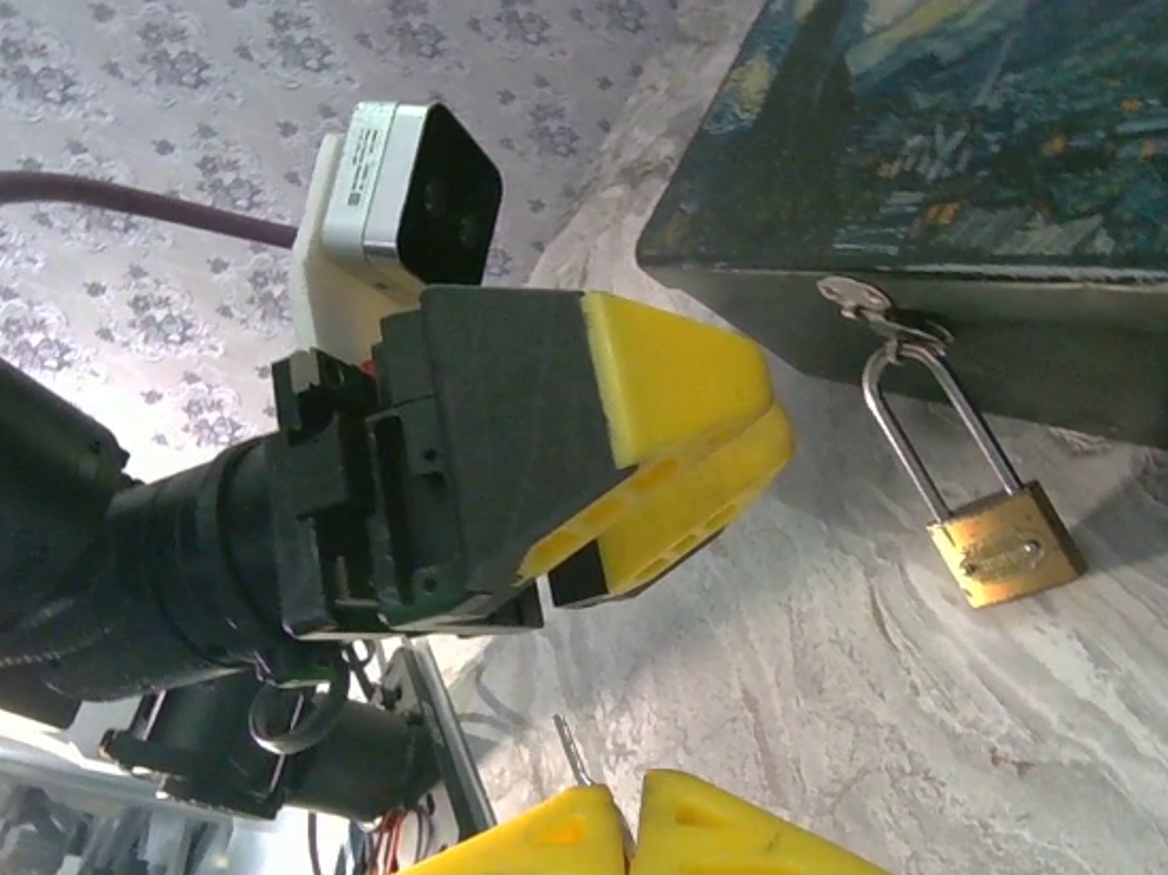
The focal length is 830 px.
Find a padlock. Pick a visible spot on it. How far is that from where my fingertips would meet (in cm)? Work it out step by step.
Where the fingertips would meet: at (626, 824), depth ≈ 9.3 cm
Padlock: at (1007, 546), depth ≈ 20.7 cm
Ahead = object depth - fingertip depth = 20.7 - 9.3 = 11.4 cm
Right of the fingertips ≈ 9.7 cm
Down from the fingertips ≈ -2.6 cm
Total distance = sqrt(ahead^2 + right^2 + down^2) = sqrt(11.4^2 + 9.7^2 + (-2.6)^2) = 15.2 cm
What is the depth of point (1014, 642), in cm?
21.6
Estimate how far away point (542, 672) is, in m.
0.41
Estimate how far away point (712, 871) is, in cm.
7.1
